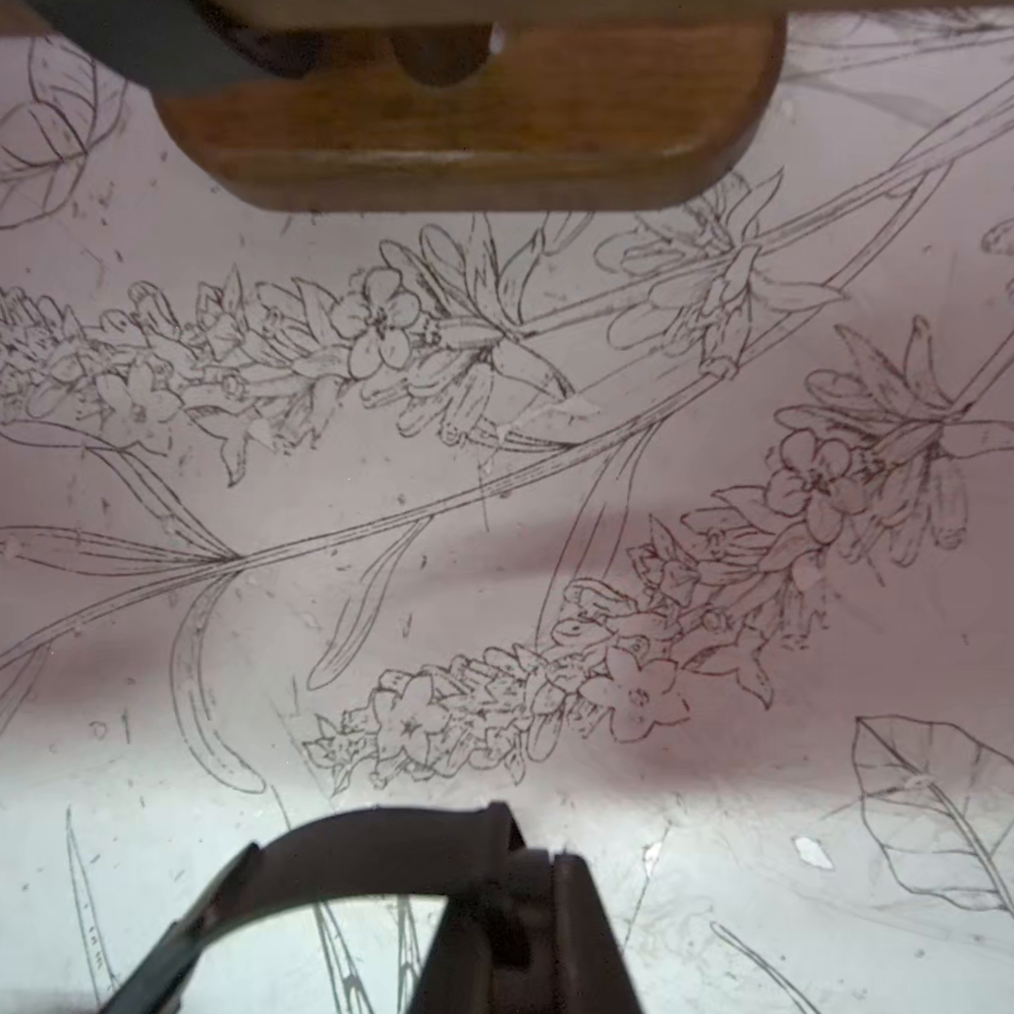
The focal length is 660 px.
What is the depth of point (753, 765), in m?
0.144
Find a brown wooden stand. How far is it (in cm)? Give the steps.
Pixel: (591, 120)
Endpoints: (167, 130), (761, 113)
Span in the image = √((761 − 167)² + (130 − 113)²) = 594 px
Actual span ≈ 11.8 cm
Depth = focal length × actual span / span in the image = 660 × 11.8 / 594 = 13.1 cm
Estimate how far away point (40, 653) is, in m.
0.163
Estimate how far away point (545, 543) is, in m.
0.148
